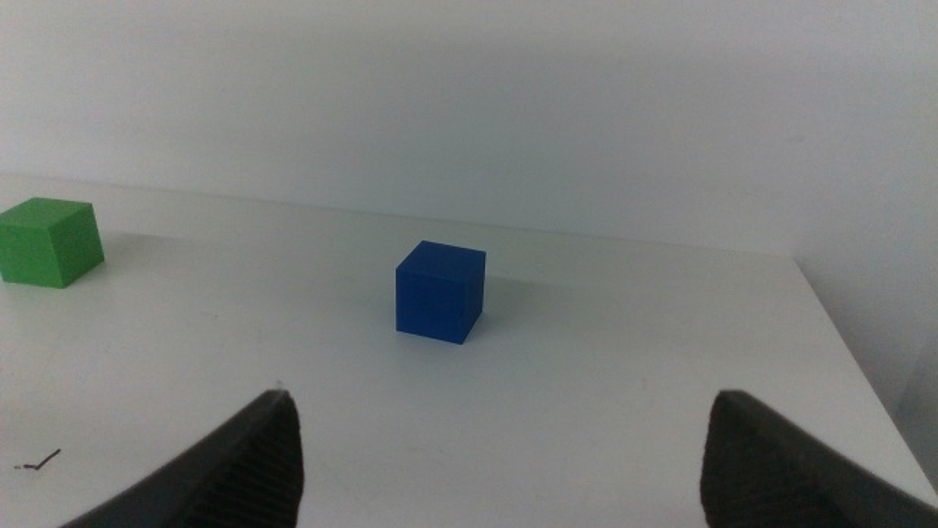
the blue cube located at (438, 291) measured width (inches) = 2.6
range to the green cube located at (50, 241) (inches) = 19.3
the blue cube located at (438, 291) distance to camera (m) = 0.447
